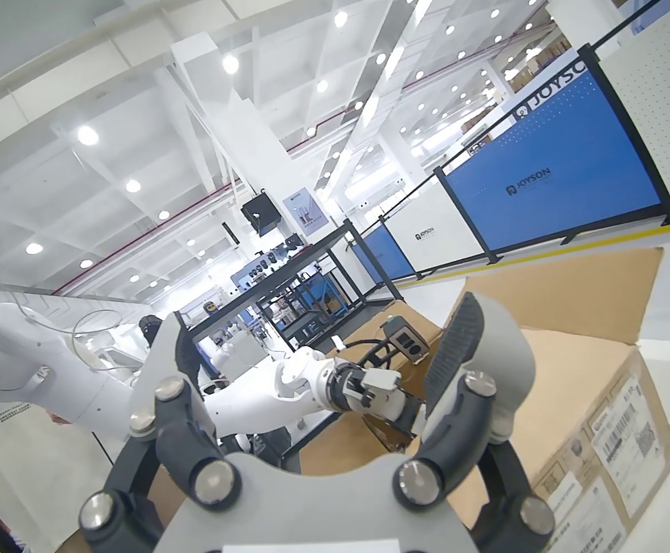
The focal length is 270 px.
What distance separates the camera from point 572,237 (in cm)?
222.7

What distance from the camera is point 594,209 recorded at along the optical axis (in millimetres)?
1967

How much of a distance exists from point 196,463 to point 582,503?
29.2cm

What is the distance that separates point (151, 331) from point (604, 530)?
188.0 cm

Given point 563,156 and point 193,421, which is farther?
point 563,156

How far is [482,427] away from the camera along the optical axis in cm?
6.7

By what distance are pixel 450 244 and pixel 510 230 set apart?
69.4 centimetres

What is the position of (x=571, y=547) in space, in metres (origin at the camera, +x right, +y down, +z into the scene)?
(0.183, 0.209, 0.188)

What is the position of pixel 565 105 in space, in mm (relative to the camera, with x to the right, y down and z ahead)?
(1524, -1128, 1757)

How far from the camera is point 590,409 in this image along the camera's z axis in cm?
22.0

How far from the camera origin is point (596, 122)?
1.68 metres

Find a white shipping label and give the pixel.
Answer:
[627,433]

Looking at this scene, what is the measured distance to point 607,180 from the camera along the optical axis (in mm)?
1800

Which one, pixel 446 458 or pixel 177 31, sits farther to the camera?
pixel 177 31

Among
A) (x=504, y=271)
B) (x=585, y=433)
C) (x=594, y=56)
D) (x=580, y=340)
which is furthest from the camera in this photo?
(x=594, y=56)

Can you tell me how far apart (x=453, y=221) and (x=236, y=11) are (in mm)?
3855

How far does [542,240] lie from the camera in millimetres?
2416

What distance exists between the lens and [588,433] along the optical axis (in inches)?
8.26
